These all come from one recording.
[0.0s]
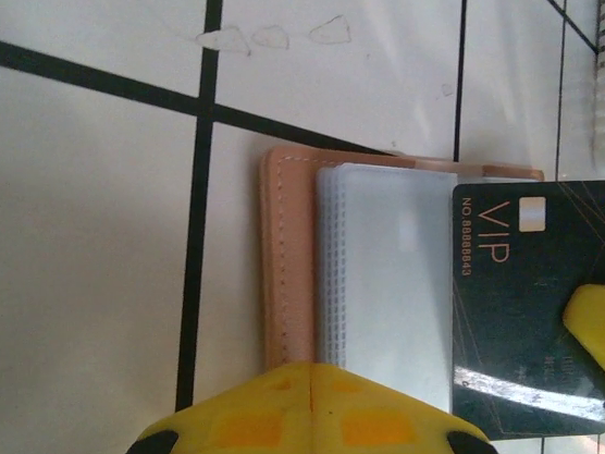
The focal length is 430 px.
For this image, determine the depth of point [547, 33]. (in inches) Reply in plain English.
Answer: Relative to the camera, point [547, 33] sits at a depth of 8.2in.
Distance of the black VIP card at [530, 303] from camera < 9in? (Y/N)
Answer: Y
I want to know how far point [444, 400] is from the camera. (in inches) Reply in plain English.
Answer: From the look of it, point [444, 400] is 5.2in from the camera.
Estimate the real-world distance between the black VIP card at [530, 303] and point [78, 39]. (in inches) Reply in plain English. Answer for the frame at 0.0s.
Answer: From the black VIP card at [530, 303] to point [78, 39] it is 5.6in.
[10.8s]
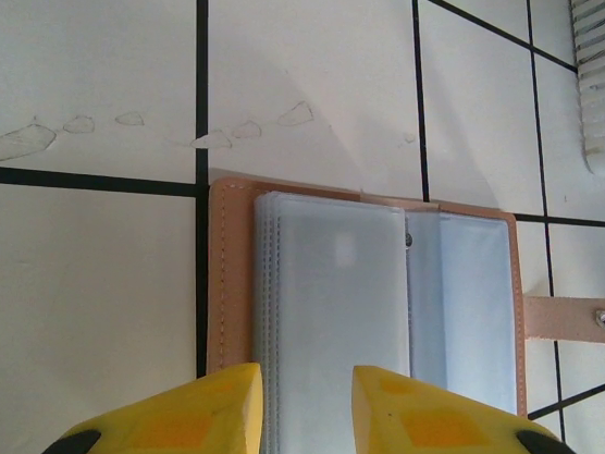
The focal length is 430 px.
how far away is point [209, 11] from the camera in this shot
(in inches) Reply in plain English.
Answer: From the lens, point [209, 11] is about 5.3in away.
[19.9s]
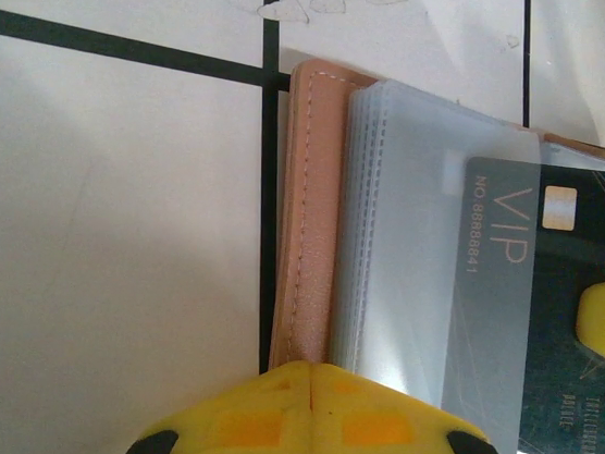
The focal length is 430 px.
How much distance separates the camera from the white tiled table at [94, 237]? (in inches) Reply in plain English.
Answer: From where the picture was taken, the white tiled table at [94, 237] is about 2.9in away.
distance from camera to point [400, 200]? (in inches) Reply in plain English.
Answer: The z-distance from the camera to point [400, 200] is 3.8in.
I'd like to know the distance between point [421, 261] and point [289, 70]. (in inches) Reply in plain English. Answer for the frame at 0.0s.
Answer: Measured point to point, point [421, 261] and point [289, 70] are 2.4in apart.
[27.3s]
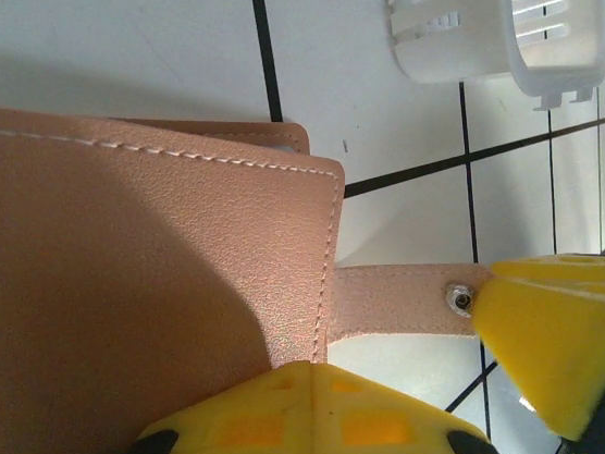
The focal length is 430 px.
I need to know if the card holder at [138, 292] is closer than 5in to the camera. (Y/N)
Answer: Y
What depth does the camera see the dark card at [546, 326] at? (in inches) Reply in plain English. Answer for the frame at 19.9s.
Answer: The camera is separated from the dark card at [546, 326] by 4.6in.
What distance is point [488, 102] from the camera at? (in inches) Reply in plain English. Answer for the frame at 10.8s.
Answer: The z-distance from the camera to point [488, 102] is 8.6in.
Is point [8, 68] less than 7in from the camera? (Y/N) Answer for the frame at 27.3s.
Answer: Y
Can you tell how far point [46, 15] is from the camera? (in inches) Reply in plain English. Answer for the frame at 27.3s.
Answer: The range from the camera to point [46, 15] is 3.0in.
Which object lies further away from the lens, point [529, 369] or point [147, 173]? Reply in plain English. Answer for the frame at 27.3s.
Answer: Comparing how far point [529, 369] and point [147, 173] are from the camera, the farther is point [529, 369].
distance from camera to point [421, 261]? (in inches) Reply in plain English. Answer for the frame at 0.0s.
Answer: Relative to the camera, point [421, 261] sits at a depth of 4.7in.
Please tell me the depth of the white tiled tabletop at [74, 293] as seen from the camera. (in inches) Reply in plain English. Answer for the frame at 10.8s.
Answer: Measured from the camera, the white tiled tabletop at [74, 293] is 4.2in away.
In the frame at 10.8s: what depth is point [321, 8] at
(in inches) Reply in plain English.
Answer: From where the picture was taken, point [321, 8] is about 6.3in away.
